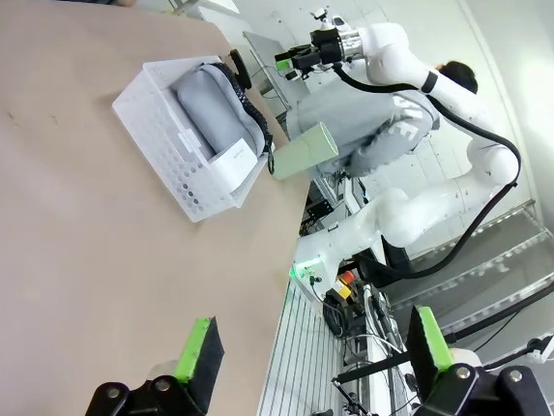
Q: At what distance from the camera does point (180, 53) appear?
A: roughly 66.5 centimetres
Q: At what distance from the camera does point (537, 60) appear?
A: roughly 216.9 centimetres
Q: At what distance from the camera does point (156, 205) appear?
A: roughly 41.3 centimetres
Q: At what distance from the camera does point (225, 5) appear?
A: roughly 122.3 centimetres
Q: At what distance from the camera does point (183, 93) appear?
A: roughly 55.9 centimetres
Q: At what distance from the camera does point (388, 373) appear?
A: roughly 109.0 centimetres
